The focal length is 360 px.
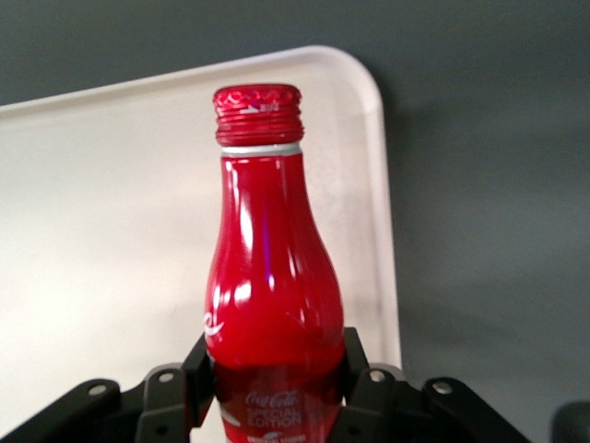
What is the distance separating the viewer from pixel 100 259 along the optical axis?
242 millimetres

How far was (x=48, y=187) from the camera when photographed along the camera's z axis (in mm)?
241

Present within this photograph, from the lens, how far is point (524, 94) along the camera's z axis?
172 mm

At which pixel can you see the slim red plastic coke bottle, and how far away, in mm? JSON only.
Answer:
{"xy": [273, 305], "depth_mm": 113}

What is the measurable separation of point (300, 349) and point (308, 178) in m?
0.11

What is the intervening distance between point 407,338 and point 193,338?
137 millimetres

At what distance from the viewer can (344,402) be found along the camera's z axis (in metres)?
0.13

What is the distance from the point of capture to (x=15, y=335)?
0.885 ft

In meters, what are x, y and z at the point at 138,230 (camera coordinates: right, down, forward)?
(-0.104, 0.005, 0.230)

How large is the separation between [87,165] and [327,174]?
6.27 inches

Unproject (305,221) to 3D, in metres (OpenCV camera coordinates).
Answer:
(0.002, 0.000, 0.118)

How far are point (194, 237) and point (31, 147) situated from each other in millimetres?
132

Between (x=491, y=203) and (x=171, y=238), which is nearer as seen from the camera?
(x=491, y=203)

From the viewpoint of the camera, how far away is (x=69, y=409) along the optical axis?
9.3 cm

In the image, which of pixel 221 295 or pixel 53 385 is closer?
pixel 221 295

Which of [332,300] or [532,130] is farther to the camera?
[532,130]

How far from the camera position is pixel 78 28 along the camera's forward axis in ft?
0.71

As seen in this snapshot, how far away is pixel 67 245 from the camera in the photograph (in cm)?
24.6
